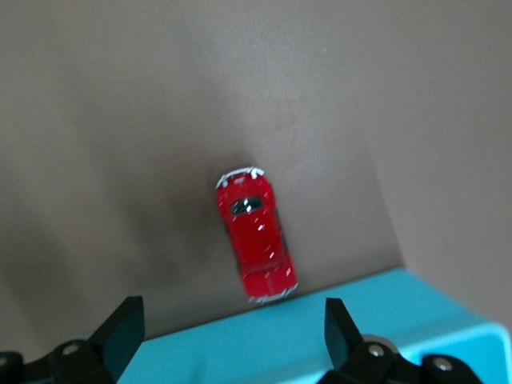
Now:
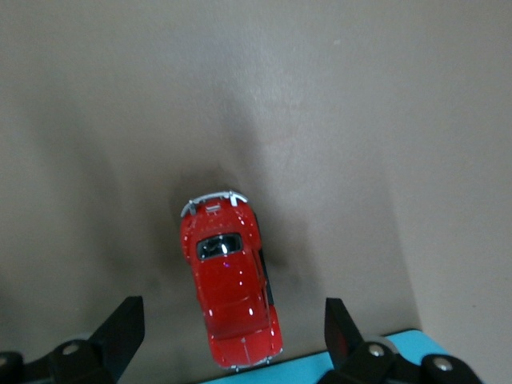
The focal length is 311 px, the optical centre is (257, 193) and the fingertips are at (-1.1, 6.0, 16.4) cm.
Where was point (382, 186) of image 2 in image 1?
[367, 158]
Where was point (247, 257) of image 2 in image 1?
[266, 214]
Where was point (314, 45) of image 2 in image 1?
[307, 53]
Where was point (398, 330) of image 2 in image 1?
[387, 267]
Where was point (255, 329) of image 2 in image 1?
[274, 264]
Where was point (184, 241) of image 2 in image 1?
[220, 205]
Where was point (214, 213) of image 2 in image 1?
[241, 183]
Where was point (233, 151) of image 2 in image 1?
[251, 137]
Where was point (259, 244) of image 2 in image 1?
[274, 204]
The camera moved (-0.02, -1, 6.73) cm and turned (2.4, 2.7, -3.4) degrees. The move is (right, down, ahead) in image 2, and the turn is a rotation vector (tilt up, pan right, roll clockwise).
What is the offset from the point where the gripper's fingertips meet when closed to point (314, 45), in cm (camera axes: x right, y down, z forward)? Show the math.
In image 1: (307, 53)
Lens distortion: small
Corrected for the turn = (307, 53) rotated by (-2.4, -2.7, 3.4) degrees = (299, 72)
Shift in y = 72 - 45 = 27 px
Pixels from centre = 72 - 193 = -121 px
Depth = (focal length * move down - pixels from centre * move ahead) / shift = (311 * (-1) - (-121) * 6.73) / 27 = (-311 - (-814.33)) / 27 = 503.33 / 27 = 18.6 cm
Right of the camera = (x - centre x) * depth / focal length = (314 - 257) * 18.6 / 311 = 3.4 cm
Down from the camera = (y - centre y) * depth / focal length = (45 - 193) * 18.6 / 311 = -8.9 cm
From the fingertips = (right, down, depth) - fingertips = (3.4, -8.9, 18.6) - (-1.1, 6.0, 16.4) = (4.5, -14.9, 2.2) cm
Between the fingers? no
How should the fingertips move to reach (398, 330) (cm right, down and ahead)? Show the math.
In image 1: (387, 267)
Lens distortion: small
Corrected for the turn = (387, 267) rotated by (-2.4, -2.7, 3.4) degrees = (367, 287)
Shift in y = 287 - 330 = -43 px
Pixels from centre = 287 - 193 = 94 px
Depth = (focal length * move down - pixels from centre * move ahead) / shift = (311 * (-1) - 94 * 6.73) / (-43) = (-311 - 632.62) / (-43) = -943.62 / (-43) = 21.9 cm
Right of the camera: about 10.1 cm
Down from the camera: about 9.8 cm
From the fingertips = (right, down, depth) - fingertips = (10.1, 9.8, 21.9) - (-1.1, 6.0, 16.4) = (11.2, 3.8, 5.5) cm
Between the fingers? no
